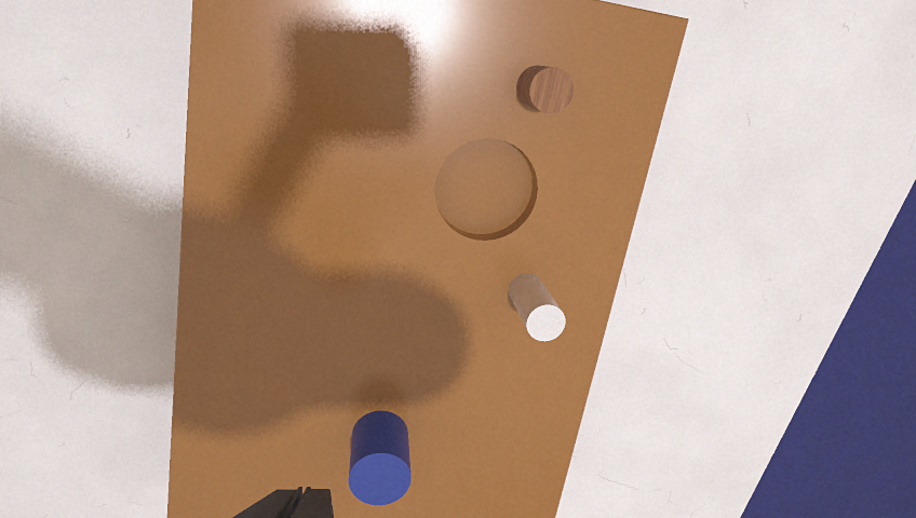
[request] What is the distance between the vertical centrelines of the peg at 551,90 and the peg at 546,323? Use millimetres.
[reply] 67
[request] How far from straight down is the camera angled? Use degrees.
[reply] 20
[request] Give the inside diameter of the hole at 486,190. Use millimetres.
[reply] 33
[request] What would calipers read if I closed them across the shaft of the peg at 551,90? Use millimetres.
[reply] 13
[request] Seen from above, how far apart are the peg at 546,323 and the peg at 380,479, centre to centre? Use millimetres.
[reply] 74
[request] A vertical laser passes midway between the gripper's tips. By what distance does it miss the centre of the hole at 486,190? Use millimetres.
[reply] 77
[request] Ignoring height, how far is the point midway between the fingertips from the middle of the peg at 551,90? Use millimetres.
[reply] 111
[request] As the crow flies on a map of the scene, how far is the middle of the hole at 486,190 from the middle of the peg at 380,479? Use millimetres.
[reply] 96
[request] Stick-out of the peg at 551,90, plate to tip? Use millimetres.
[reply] 19
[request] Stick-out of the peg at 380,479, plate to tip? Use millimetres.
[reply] 25
